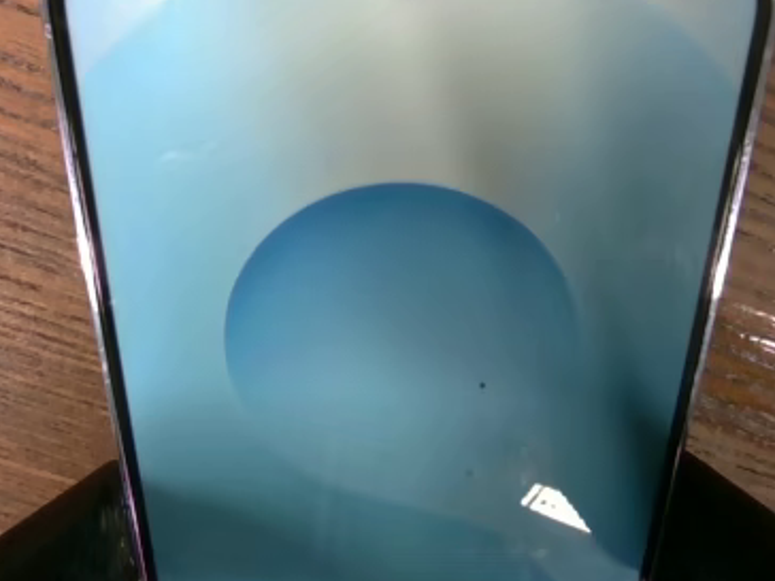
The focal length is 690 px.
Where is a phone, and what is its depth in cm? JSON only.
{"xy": [407, 103], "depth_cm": 6.6}
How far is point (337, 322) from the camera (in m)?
0.074
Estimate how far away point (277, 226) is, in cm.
7.1
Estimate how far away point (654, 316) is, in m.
0.075
